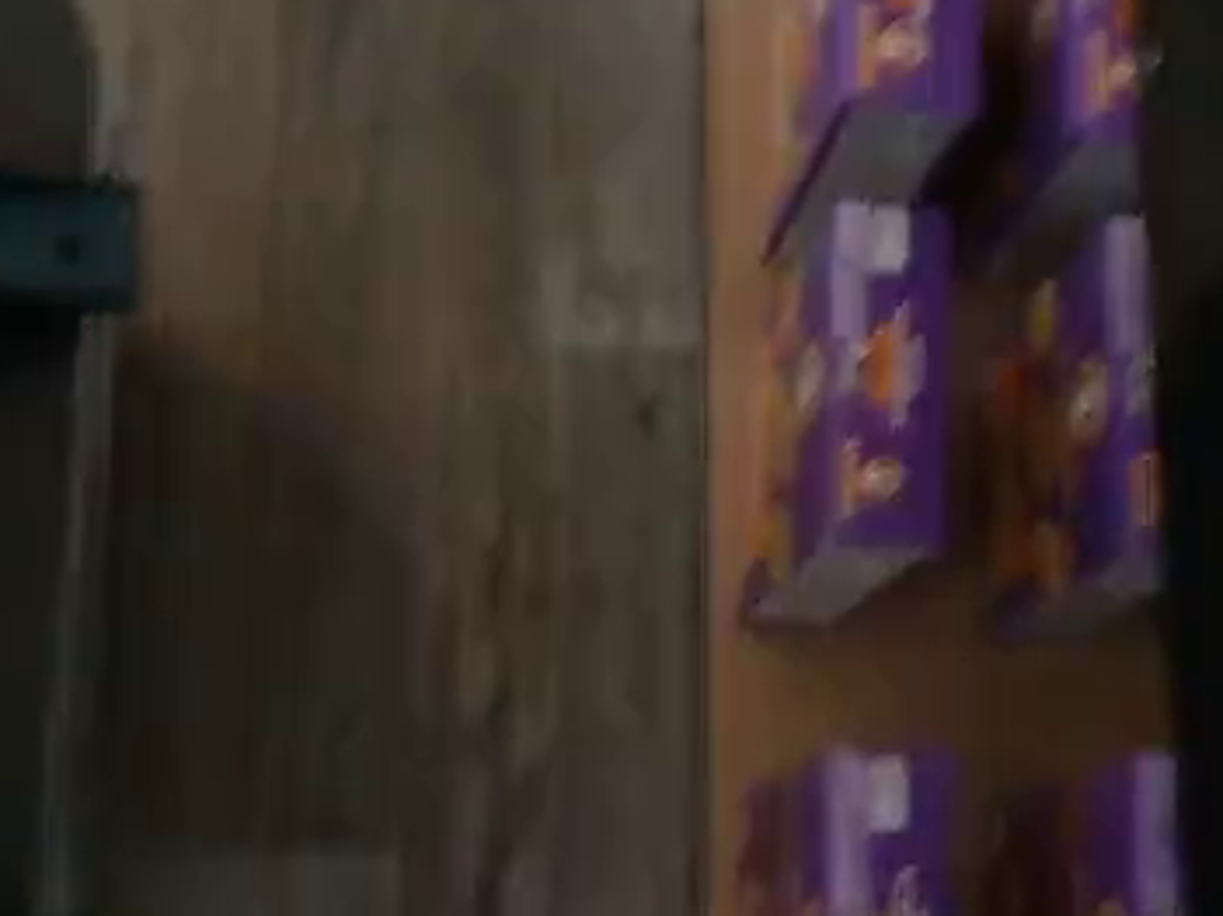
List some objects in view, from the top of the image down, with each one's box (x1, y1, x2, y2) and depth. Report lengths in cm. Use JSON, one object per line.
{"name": "purple snack box", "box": [746, 202, 951, 623], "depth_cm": 81.9}
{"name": "purple snack box", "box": [986, 219, 1160, 637], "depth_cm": 89.0}

